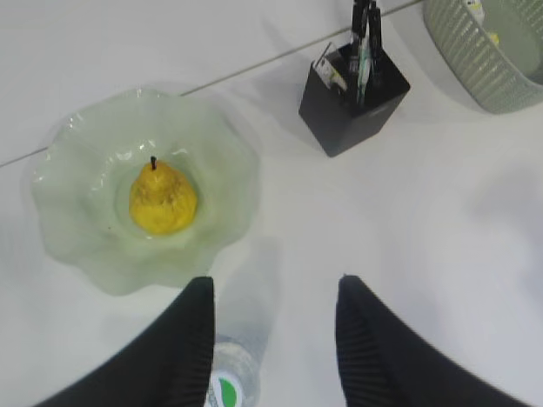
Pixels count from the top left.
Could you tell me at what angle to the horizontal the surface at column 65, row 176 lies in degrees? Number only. 46
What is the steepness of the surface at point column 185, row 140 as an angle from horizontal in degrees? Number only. 47
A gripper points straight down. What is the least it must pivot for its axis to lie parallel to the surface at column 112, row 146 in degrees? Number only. 47
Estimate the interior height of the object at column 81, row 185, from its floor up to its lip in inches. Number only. 1.8
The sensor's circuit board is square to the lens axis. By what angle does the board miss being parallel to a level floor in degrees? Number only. 16
